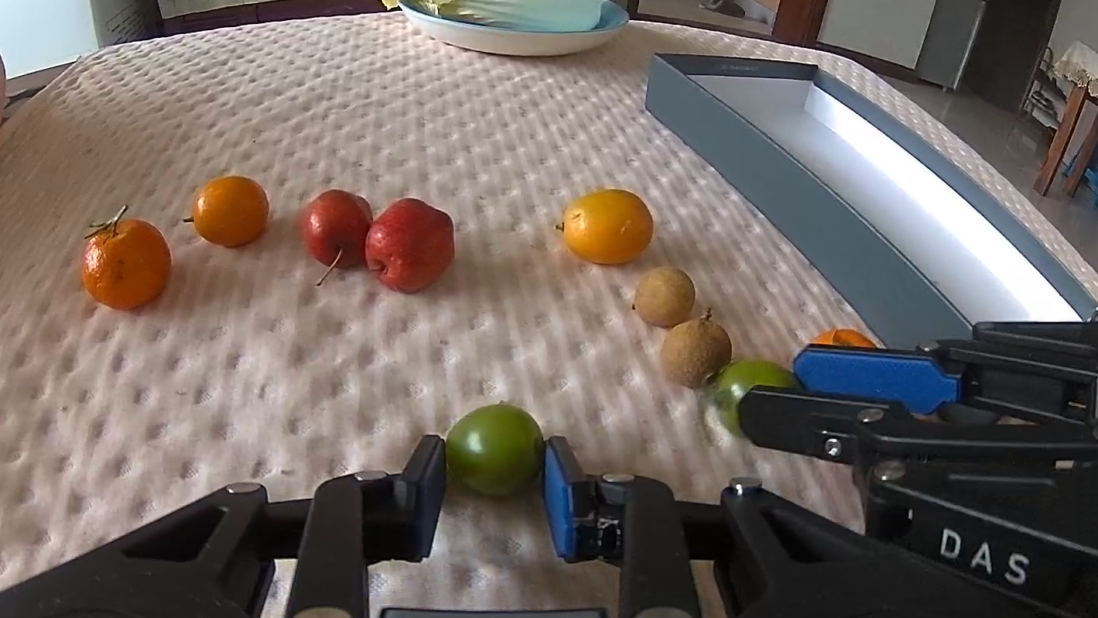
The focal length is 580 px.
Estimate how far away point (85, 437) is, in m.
0.16
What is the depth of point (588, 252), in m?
0.23
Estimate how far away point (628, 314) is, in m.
0.22
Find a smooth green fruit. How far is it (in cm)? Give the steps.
Location: (494, 450)
Opposite edges: (494, 404), (494, 496)
Size in pixels = 496 - 404 = 92 px
True size ≈ 2.5 cm
Distance from the camera = focal length · true size / size in pixels = 580 · 2.5 / 92 = 15.8 cm
